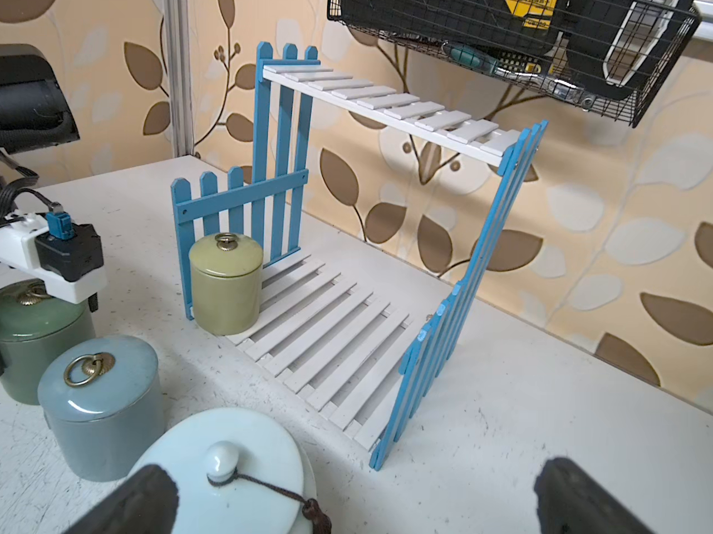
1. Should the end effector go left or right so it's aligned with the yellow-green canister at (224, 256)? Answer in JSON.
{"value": "left"}
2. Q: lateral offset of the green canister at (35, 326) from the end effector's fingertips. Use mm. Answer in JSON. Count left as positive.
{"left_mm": 274}
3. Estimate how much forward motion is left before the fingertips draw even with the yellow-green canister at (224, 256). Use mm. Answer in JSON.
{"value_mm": 307}
